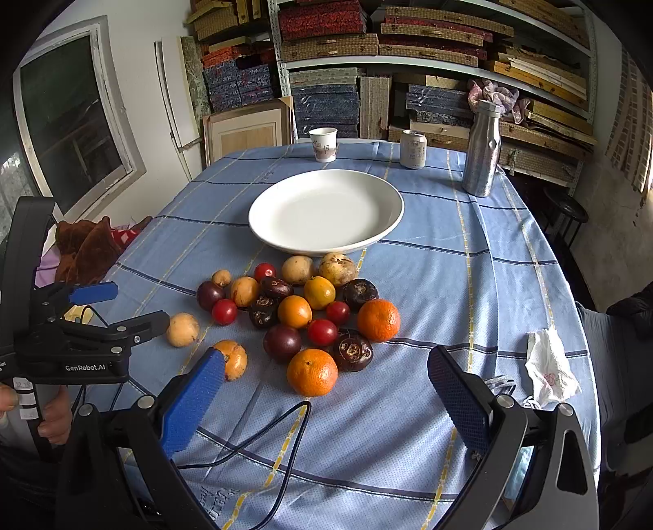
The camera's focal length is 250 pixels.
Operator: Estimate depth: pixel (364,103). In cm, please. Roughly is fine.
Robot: ~116 centimeters
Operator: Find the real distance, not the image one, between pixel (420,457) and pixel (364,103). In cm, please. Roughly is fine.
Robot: ~152 centimeters
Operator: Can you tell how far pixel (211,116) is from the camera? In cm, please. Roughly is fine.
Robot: ~129 centimeters
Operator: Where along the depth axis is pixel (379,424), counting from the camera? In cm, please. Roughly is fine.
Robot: ~20 centimeters
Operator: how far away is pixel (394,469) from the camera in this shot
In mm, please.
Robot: ~166 millimeters
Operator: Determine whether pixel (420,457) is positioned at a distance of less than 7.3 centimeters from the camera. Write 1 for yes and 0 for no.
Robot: 0
